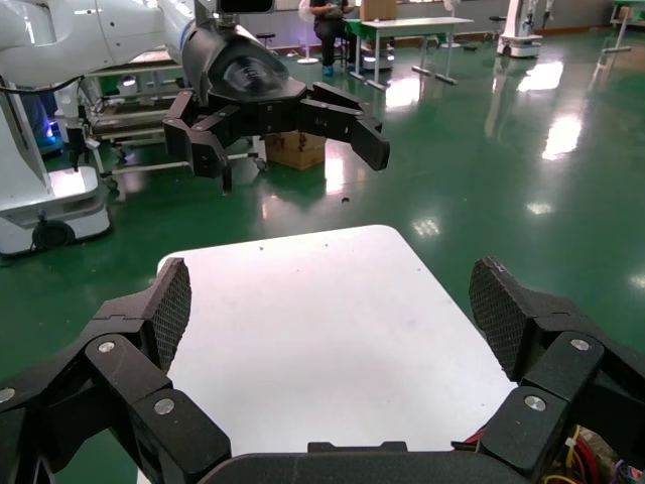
the camera and the surface at column 508, row 441 less than 10 centimetres apart? (Y/N) -> Y.
Checking: how far is the surface at column 493, row 288 from my camera right now, in cm? Leave out the unit. -> 13.4
What distance separates the surface at column 509, row 325 from the camera, in cm? Leave out the unit. -> 12.4
